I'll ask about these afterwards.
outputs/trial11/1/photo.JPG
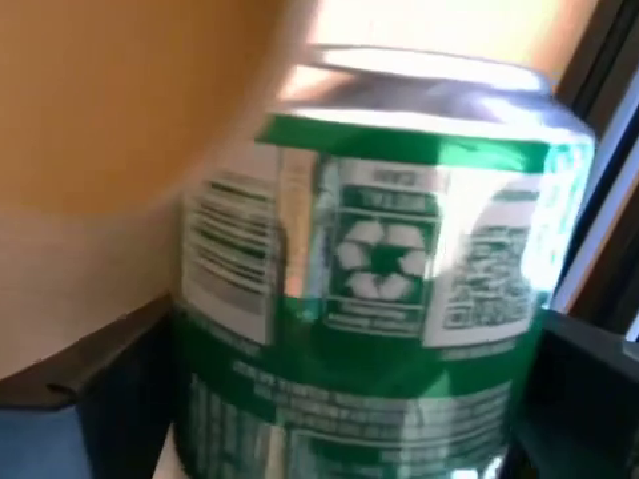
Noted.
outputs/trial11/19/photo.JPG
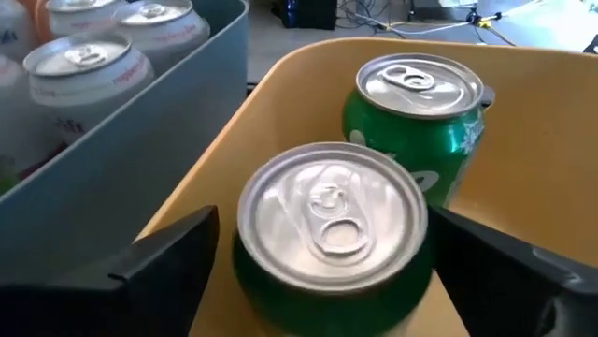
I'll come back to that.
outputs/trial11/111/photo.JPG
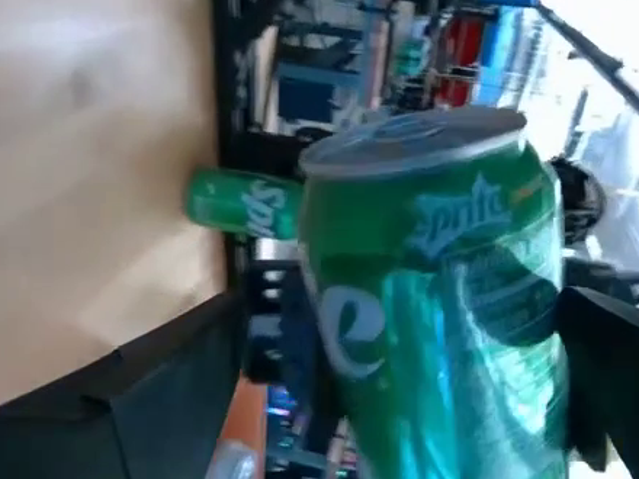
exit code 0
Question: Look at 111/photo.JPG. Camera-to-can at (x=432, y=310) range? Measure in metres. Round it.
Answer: Approximately 0.09 m

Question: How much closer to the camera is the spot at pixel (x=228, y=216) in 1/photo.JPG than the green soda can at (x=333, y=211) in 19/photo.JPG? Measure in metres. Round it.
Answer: 0.03 m

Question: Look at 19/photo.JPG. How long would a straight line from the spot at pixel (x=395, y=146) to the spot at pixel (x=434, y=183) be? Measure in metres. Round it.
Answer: Approximately 0.03 m

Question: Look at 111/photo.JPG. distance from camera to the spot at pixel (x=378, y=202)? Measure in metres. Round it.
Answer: Approximately 0.09 m

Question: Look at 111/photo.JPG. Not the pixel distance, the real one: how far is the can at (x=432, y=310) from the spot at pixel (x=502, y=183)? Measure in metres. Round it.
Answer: Approximately 0.03 m

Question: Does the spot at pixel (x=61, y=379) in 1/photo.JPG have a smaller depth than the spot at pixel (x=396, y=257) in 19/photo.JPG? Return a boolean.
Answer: True

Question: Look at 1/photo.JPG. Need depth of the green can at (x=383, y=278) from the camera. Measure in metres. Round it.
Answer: Approximately 0.06 m

